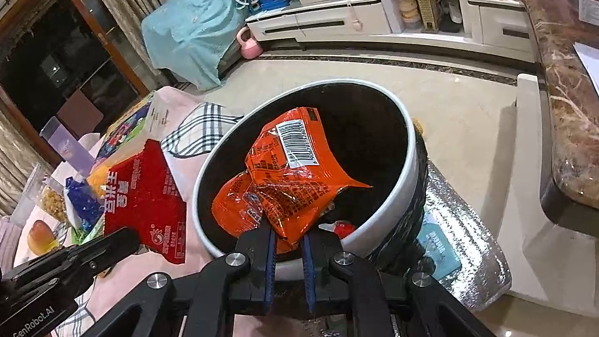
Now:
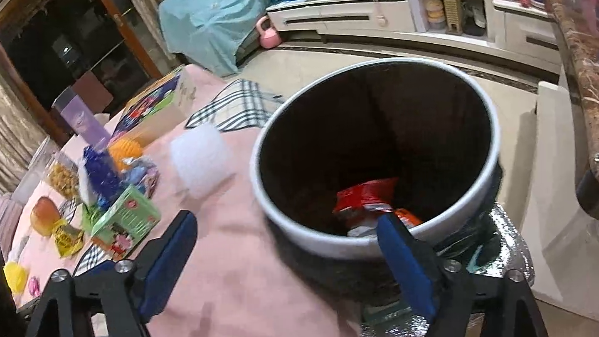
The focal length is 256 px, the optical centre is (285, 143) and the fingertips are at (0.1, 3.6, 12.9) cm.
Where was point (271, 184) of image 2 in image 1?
[209, 212]
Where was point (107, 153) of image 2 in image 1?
[86, 183]
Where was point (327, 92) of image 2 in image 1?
[271, 116]
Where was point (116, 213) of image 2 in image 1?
[95, 236]
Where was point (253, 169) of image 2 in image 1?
[194, 198]
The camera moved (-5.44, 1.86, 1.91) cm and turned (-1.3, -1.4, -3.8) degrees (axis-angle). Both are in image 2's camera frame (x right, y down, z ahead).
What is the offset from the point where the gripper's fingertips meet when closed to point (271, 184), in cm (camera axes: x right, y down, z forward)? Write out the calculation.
In image 1: (209, 212)
Lens distortion: too large to triangulate
Depth: about 21.2 cm
Right of the camera = (x - centre x) * depth / focal length = (271 - 285) * 21.2 / 256 = -1.2 cm
Down from the camera = (y - centre y) * depth / focal length = (184 - 143) * 21.2 / 256 = 3.4 cm
Offset = (right, down, depth) - fingertips = (-1.2, 3.4, 21.2) - (0.1, 3.6, 12.9) = (-1.3, -0.2, 8.3) cm
If I closed now, would that point be between the fingertips? no
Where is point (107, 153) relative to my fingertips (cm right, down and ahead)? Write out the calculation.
In image 1: (86, 183)
Lens distortion: too large to triangulate
Depth: about 27.1 cm
Right of the camera: about -22.7 cm
Down from the camera: about 1.3 cm
Offset = (right, down, depth) - fingertips = (-22.7, 1.3, 27.1) - (0.1, 3.6, 12.9) = (-22.8, -2.3, 14.2) cm
If I closed now, would that point be between the fingertips? no
